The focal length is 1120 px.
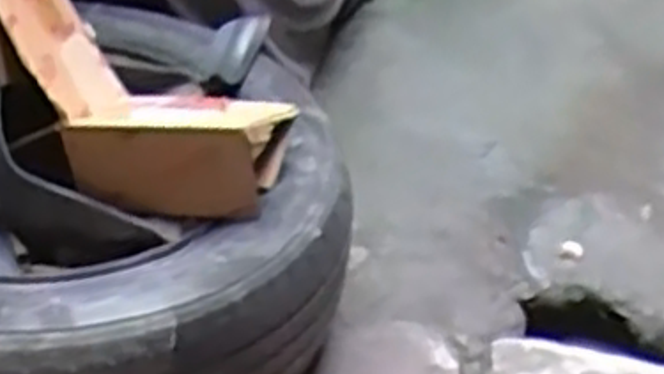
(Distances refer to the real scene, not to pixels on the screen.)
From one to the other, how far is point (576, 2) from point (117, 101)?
0.95 metres

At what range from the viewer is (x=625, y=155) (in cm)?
145.2

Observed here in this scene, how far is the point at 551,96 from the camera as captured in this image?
1567 mm

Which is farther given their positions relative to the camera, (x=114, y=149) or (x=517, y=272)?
(x=517, y=272)

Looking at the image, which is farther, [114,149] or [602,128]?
[602,128]

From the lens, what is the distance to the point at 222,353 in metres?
0.88

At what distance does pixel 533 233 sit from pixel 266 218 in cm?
48.6

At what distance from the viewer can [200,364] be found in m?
0.87

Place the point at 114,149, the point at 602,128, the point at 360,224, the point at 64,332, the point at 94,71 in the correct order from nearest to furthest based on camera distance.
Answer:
the point at 64,332 → the point at 114,149 → the point at 94,71 → the point at 360,224 → the point at 602,128

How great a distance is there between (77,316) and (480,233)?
24.10 inches

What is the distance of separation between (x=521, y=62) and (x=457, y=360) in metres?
0.63

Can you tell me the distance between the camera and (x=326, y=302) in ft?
3.27

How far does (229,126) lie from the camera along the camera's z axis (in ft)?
3.05

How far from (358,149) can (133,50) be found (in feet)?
1.11

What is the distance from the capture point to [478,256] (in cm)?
129.4

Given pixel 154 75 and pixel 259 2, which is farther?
pixel 259 2

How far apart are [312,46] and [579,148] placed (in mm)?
366

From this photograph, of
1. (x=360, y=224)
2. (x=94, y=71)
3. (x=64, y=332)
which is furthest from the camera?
(x=360, y=224)

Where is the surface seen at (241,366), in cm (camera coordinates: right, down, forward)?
(-7.3, 14.5, 90.2)

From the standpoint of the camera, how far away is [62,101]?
96.2cm

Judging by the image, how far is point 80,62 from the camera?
1035 millimetres

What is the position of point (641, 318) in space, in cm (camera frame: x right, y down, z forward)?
(33.4, 14.2, 124.5)

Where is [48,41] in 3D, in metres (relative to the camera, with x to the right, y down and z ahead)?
(-0.255, -0.131, 0.998)
